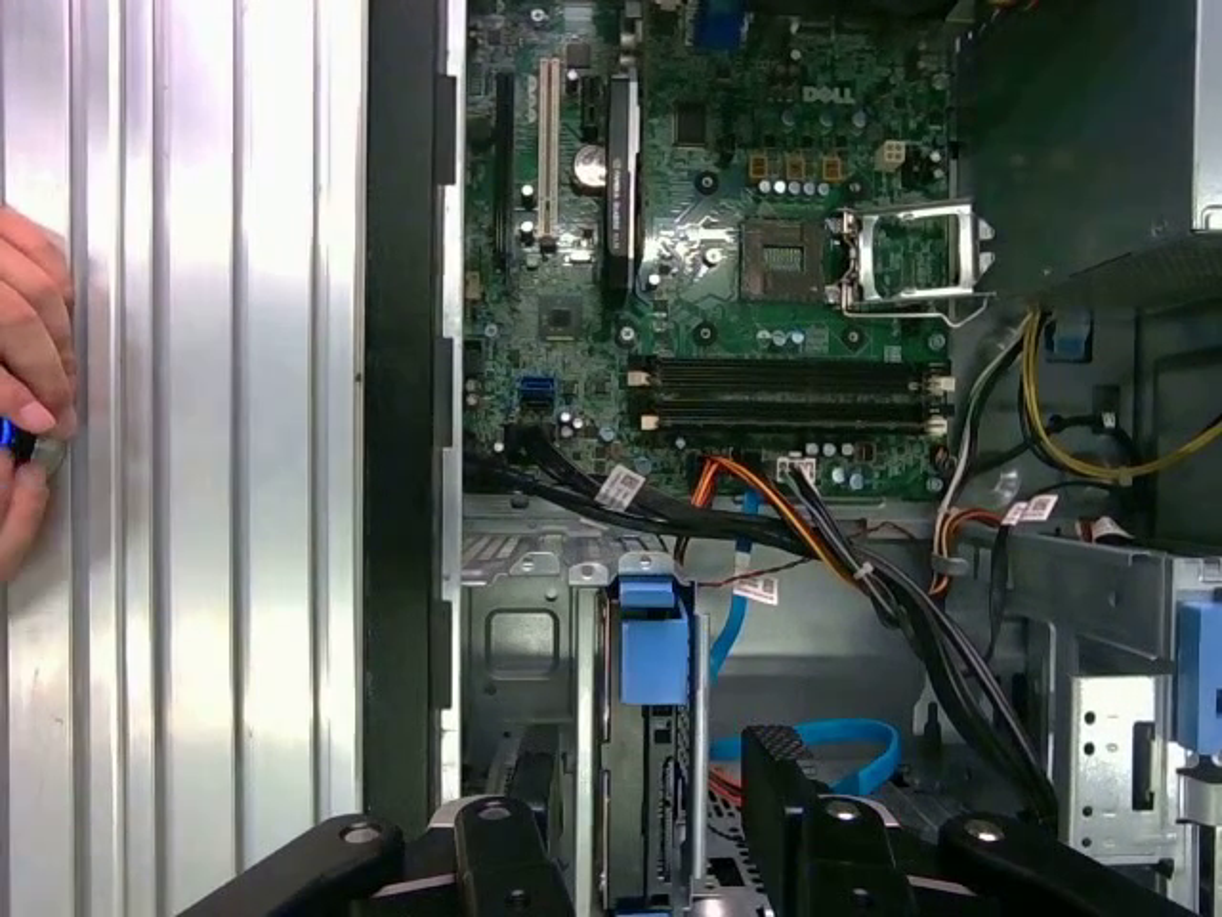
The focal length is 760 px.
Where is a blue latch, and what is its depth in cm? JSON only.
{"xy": [1198, 629], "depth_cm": 23.2}
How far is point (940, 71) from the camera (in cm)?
38.3
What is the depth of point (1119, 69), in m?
0.28
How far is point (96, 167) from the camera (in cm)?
38.1
